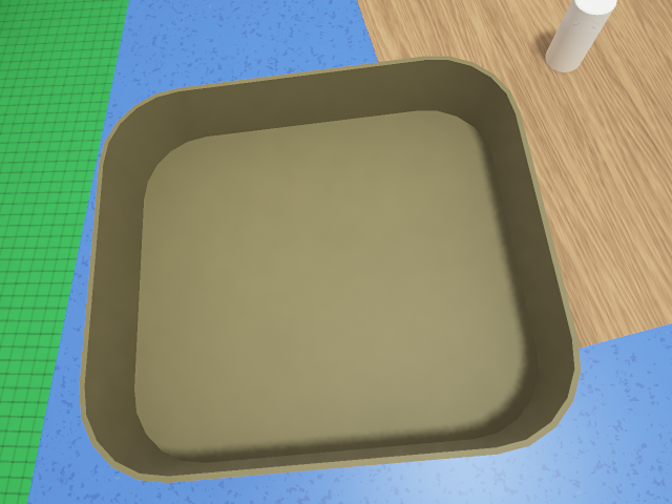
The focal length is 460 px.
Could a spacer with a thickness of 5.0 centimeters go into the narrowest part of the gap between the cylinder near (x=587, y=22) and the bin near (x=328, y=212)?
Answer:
Yes.
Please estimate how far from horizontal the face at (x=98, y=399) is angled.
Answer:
Roughly 90 deg.
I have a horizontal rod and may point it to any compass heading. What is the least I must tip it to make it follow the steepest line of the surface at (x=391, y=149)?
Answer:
Roughly 0 deg.
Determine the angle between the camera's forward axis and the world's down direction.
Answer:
Roughly 19 deg.
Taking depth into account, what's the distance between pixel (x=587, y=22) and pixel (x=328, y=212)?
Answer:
Roughly 19.8 centimeters.
